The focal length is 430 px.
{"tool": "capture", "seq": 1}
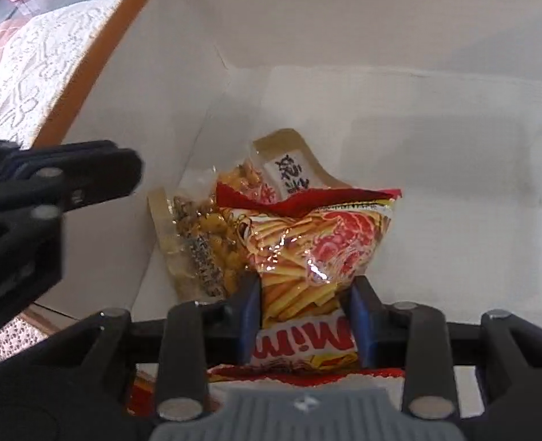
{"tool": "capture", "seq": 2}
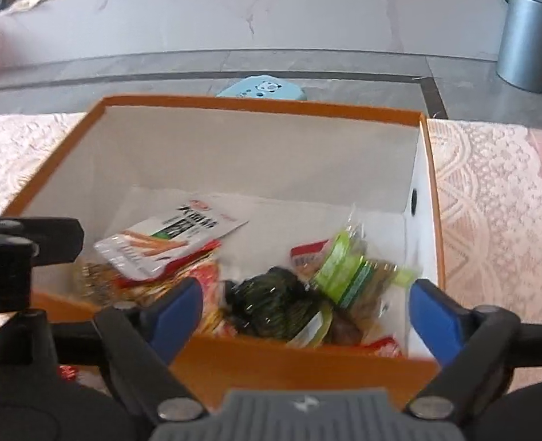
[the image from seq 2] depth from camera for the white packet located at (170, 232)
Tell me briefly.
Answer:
14.3 inches.
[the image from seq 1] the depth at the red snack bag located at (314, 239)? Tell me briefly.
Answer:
5.4 inches, roughly.
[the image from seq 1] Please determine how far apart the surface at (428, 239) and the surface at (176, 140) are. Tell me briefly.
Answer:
They're about 6.6 inches apart.
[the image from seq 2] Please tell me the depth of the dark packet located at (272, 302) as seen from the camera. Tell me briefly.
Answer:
Somewhere near 12.4 inches.
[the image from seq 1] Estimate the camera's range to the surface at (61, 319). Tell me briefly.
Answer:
Around 7.7 inches.
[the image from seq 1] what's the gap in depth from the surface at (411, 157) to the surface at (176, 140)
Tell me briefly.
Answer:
It's 1.6 inches farther away.
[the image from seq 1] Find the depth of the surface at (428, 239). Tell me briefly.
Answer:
The camera is 8.4 inches from the surface at (428, 239).
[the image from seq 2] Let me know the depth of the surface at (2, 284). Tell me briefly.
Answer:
Roughly 3.9 inches from the viewpoint.
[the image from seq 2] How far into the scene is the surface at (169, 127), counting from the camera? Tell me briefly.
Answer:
I'd say 14.8 inches.
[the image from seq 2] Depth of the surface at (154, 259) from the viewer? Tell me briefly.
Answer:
Looks like 12.9 inches.
